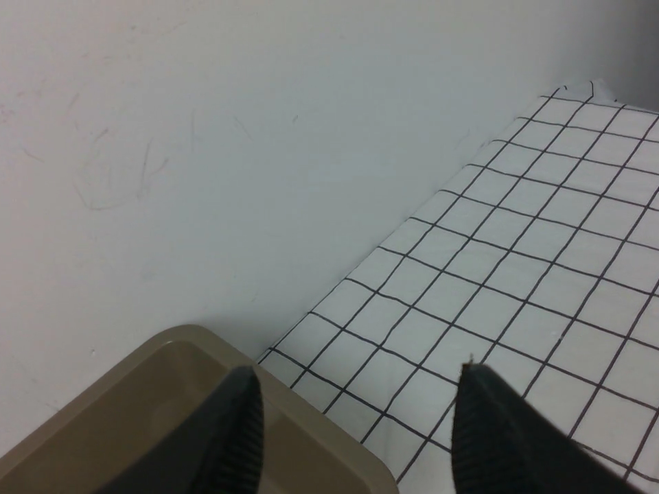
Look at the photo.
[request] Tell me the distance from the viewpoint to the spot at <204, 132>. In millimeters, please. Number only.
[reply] 389
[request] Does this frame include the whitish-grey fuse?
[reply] No
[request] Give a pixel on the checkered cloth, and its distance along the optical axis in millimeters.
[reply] <589, 260>, 556 mm
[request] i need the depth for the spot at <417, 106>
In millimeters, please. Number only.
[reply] 533
